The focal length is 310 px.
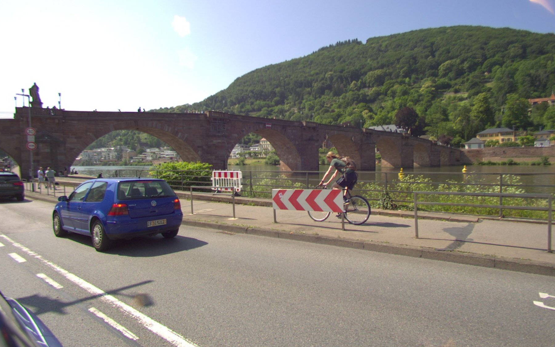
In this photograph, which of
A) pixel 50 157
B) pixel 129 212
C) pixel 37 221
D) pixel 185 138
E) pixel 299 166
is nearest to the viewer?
pixel 129 212

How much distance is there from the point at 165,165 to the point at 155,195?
13390 millimetres

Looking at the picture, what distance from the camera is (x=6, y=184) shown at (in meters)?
16.6

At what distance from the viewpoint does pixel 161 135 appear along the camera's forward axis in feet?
185

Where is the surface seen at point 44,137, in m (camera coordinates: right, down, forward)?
(-31.98, -4.80, 41.76)

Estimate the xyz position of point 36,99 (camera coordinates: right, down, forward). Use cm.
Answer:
(-3972, -1185, 5005)

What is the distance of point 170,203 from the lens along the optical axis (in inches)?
245

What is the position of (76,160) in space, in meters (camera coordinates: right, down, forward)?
(-29.86, -1.85, 45.18)

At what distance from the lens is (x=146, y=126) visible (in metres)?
51.9

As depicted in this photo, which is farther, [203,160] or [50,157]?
[203,160]

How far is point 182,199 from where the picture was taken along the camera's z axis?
21.2 ft

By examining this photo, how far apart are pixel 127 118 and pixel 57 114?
9.57 meters

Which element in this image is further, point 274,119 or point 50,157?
point 274,119

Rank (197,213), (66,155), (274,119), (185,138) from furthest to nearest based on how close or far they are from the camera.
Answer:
(274,119), (185,138), (66,155), (197,213)

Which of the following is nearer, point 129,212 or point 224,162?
point 129,212

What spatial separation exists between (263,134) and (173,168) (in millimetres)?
56486

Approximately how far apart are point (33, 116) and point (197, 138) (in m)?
24.7

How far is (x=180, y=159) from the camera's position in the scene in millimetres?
64209

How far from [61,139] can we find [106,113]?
716 centimetres

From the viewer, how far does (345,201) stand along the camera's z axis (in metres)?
6.74

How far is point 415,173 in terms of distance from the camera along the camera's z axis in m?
8.41

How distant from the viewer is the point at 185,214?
651cm

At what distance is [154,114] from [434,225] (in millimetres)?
52910
